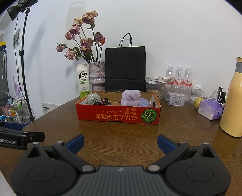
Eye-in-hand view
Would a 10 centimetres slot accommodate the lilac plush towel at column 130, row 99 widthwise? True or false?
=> true
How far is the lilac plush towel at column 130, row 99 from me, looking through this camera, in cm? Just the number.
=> 38.9
